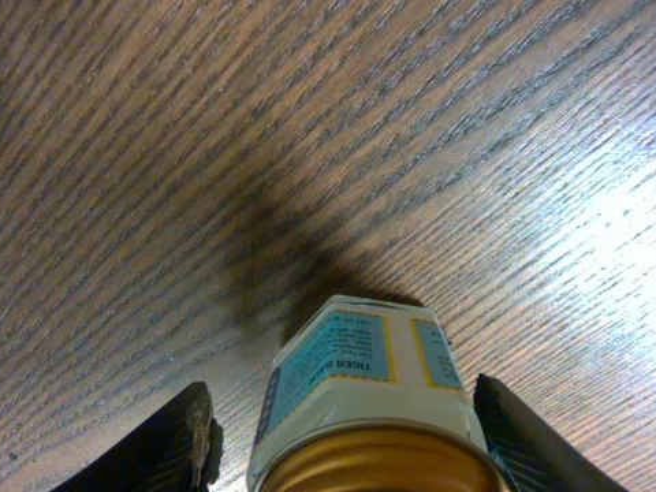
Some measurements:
Question: I want to know how far the point at [540, 212] is from the camera.
Answer: 9.2 centimetres

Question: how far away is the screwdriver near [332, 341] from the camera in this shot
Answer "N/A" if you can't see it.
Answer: N/A

